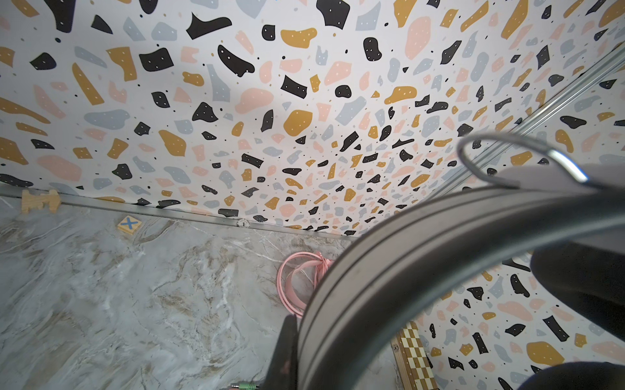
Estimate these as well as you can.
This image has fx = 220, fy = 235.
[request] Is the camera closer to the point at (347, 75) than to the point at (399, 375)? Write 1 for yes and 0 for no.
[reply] 1
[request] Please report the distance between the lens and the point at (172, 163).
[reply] The depth at the point at (172, 163) is 47.2 centimetres.
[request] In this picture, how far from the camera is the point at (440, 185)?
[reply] From the viewpoint of this photo, the point at (440, 185) is 81.2 centimetres away.
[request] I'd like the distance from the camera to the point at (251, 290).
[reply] From the lens, the point at (251, 290) is about 54.7 centimetres away.
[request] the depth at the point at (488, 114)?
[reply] The point at (488, 114) has a depth from the camera of 59.9 centimetres.
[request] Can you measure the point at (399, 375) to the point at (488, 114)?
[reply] Taking depth into account, the point at (399, 375) and the point at (488, 114) are 74.1 centimetres apart.
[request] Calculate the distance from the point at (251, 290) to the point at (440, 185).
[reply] The segment joining the point at (251, 290) and the point at (440, 185) has a length of 73.6 centimetres.
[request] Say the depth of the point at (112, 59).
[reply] In this image, the depth of the point at (112, 59) is roughly 31.7 centimetres.
